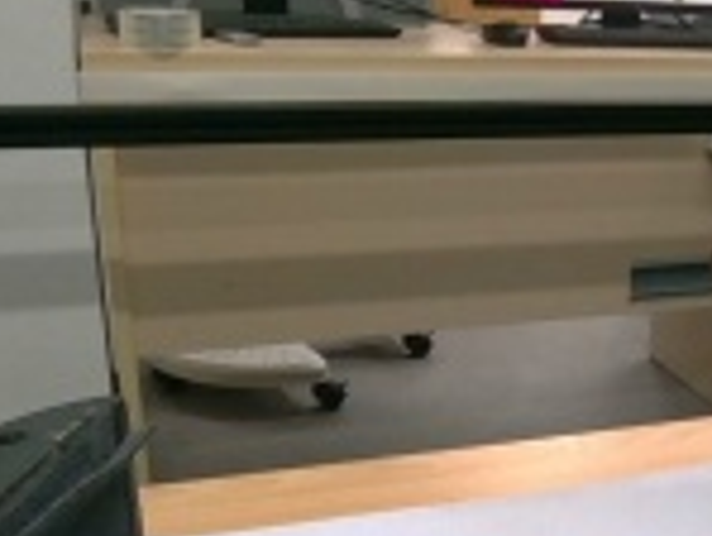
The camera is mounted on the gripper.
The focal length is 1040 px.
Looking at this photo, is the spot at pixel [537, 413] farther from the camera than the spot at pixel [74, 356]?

yep

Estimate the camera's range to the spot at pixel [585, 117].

Around 1.23 m.

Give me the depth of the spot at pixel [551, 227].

I'd estimate 1.61 m.

